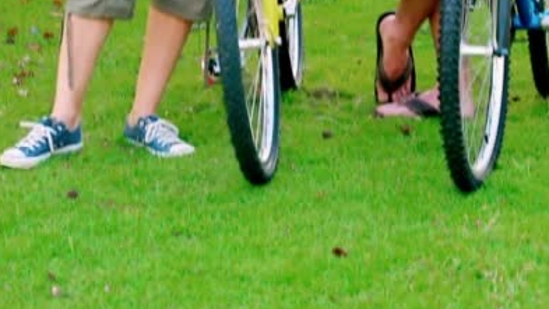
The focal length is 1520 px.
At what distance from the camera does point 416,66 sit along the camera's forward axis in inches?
293

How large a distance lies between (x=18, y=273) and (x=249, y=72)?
126cm

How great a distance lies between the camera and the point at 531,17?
5.78 metres

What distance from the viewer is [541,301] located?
3.91m

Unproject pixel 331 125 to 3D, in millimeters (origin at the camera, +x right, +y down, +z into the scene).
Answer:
(233, -119, 6183)

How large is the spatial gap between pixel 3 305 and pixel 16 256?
1.44 feet

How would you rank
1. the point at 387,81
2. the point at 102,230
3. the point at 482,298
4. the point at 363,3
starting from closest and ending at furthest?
the point at 482,298
the point at 102,230
the point at 387,81
the point at 363,3

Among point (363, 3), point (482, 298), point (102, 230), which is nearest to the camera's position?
point (482, 298)

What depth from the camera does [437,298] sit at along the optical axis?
395cm

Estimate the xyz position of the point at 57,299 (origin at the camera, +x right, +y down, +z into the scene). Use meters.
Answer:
(-0.58, 0.39, 4.09)

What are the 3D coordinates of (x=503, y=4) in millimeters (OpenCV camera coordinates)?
(771, -503, 5109)

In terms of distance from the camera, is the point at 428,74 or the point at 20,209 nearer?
the point at 20,209

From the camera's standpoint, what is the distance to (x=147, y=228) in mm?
4679

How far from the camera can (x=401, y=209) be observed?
15.7ft

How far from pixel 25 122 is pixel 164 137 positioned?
24.2 inches

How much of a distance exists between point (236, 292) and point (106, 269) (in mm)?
443

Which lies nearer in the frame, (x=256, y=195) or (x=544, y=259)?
(x=544, y=259)

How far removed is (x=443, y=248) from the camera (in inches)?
171

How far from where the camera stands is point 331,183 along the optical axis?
5.15m

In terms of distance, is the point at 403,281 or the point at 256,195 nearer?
the point at 403,281

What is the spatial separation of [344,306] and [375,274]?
263mm

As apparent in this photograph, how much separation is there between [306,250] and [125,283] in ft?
1.79

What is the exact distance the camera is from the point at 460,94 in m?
4.75
